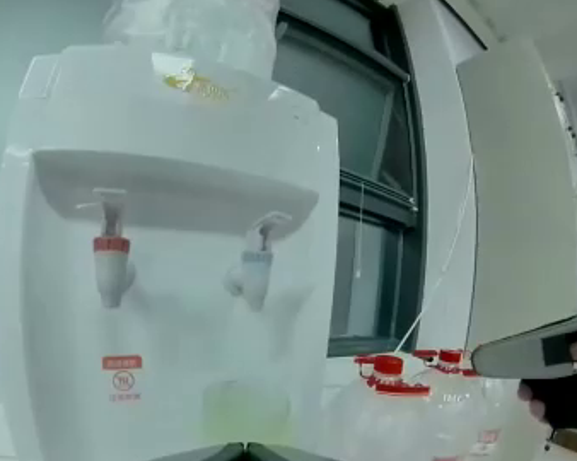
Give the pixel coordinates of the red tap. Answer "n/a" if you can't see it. column 110, row 265
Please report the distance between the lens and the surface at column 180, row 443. about 172 mm
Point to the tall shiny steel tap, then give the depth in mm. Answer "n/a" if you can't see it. n/a
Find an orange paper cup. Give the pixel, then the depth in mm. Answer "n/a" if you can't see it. n/a
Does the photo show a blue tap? yes
